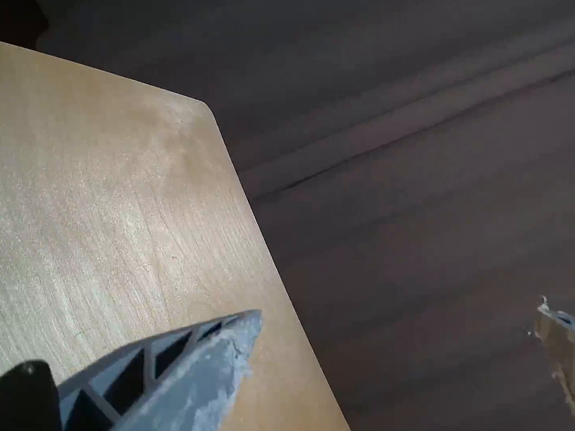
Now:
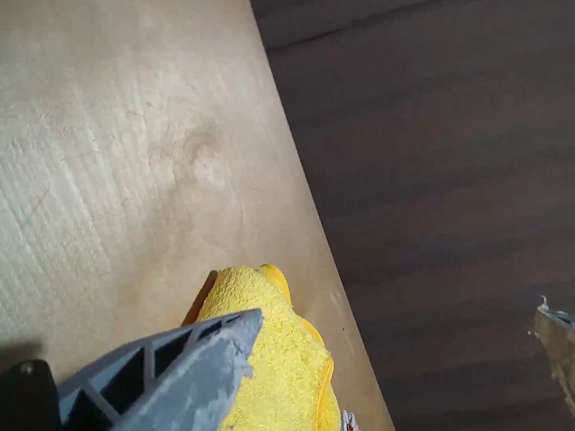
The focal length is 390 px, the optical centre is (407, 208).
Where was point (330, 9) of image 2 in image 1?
[309, 156]
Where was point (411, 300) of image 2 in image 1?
[420, 424]
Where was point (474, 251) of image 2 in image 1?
[475, 363]
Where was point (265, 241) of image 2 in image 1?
[281, 414]
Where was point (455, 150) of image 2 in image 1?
[440, 268]
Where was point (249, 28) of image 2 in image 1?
[245, 211]
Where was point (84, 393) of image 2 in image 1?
on the gripper
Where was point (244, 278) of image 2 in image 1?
out of view
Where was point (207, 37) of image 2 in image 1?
[213, 235]
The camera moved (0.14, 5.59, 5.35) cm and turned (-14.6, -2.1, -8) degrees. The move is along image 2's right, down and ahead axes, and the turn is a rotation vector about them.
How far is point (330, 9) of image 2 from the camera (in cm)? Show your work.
Match in image 1: (309, 156)
Lens distortion: too large to triangulate
Depth ≈ 91.6 cm
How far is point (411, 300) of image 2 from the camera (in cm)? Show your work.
Match in image 1: (420, 424)
Lens distortion: too large to triangulate
Depth ≈ 115.8 cm
